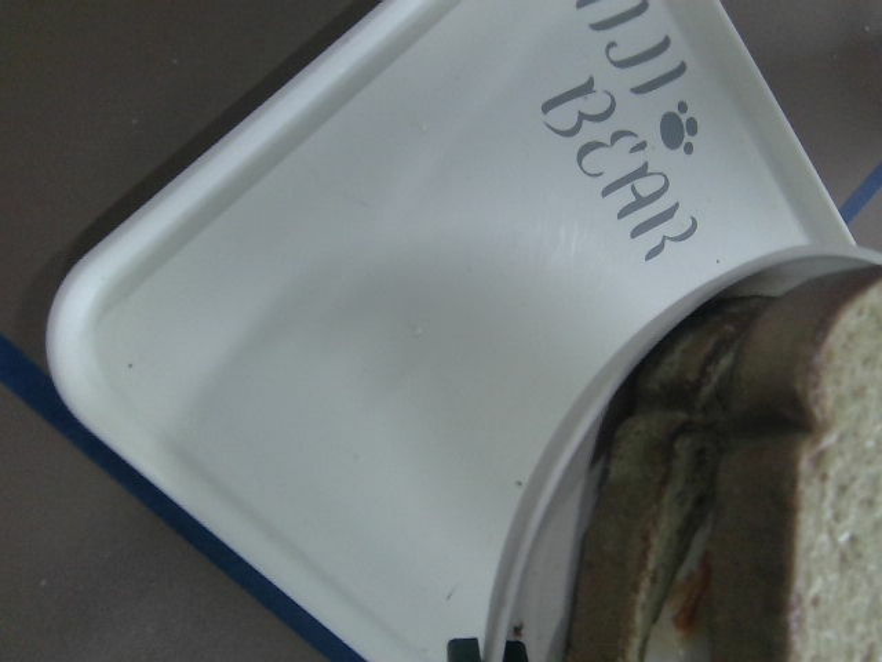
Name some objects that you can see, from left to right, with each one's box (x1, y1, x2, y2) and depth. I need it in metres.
1. white plastic tray: [48, 0, 875, 662], 0.222 m
2. sandwich: [566, 268, 882, 662], 0.126 m

